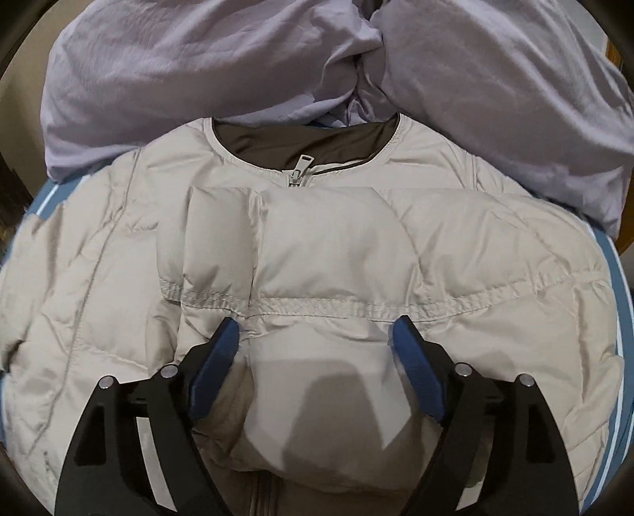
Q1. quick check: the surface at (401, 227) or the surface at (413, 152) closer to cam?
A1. surface at (401, 227)

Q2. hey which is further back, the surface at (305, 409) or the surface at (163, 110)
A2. surface at (163, 110)

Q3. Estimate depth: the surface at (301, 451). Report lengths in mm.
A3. 80

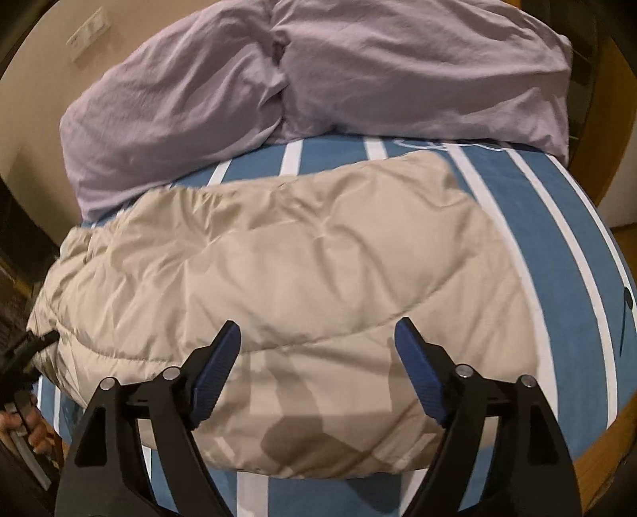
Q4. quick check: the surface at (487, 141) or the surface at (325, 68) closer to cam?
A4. surface at (325, 68)

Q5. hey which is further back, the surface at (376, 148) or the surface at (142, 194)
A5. surface at (142, 194)

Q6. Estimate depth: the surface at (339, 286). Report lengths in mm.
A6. 143

